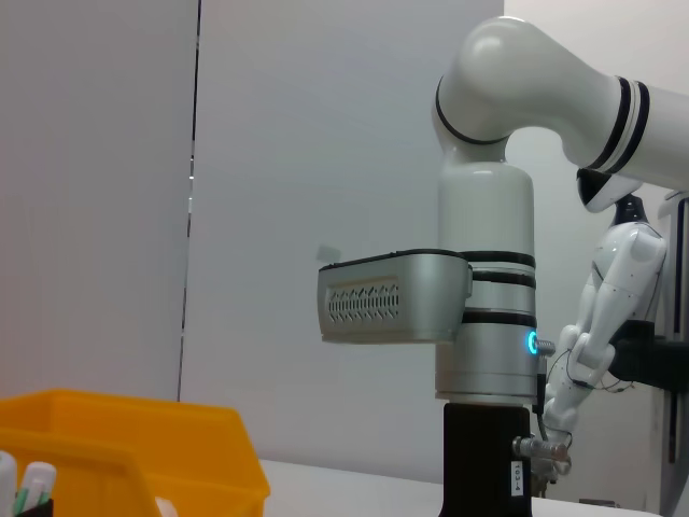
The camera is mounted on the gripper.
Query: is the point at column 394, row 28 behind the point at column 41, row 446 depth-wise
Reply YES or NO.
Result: YES
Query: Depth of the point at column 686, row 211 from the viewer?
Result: Its depth is about 182.5cm.
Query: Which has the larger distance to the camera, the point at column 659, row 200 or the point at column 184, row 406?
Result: The point at column 659, row 200 is deeper.
